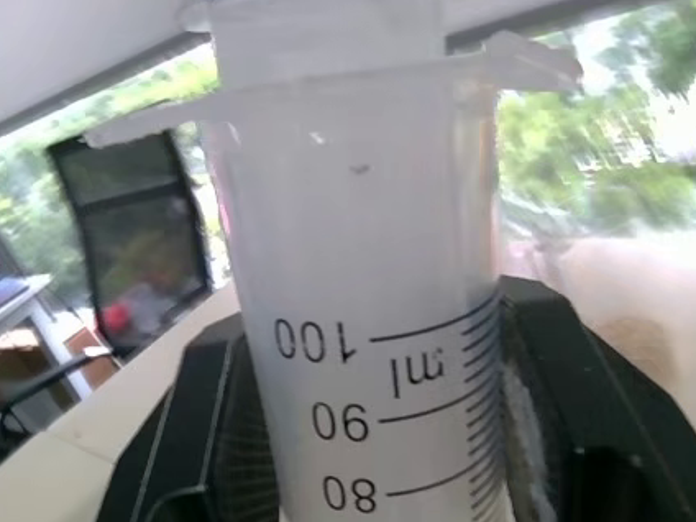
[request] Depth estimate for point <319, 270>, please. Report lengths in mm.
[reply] 70
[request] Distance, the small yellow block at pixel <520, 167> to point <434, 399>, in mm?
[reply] not in frame
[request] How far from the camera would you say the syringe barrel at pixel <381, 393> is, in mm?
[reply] 73
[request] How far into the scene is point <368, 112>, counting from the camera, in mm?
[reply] 67
